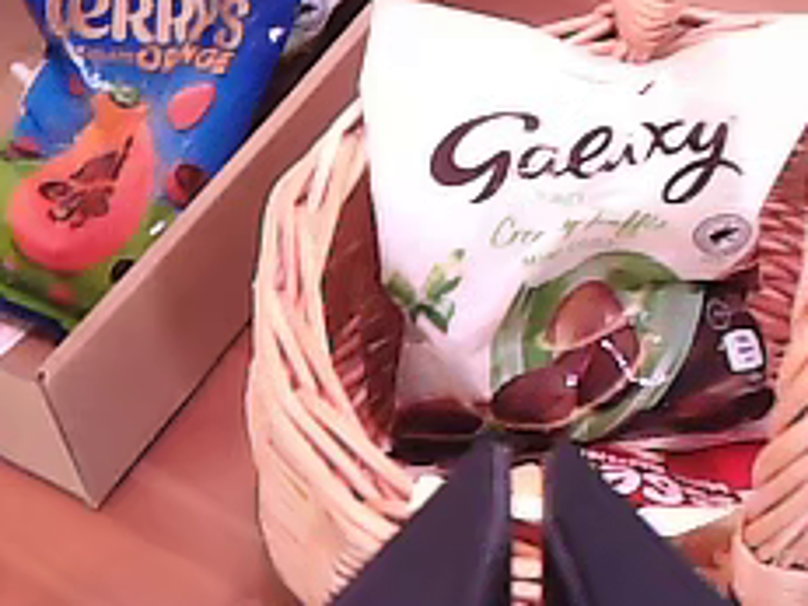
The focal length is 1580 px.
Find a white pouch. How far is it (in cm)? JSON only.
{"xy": [571, 194], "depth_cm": 38.7}
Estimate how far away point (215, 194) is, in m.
0.46
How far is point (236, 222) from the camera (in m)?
0.47
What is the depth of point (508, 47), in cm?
41.1
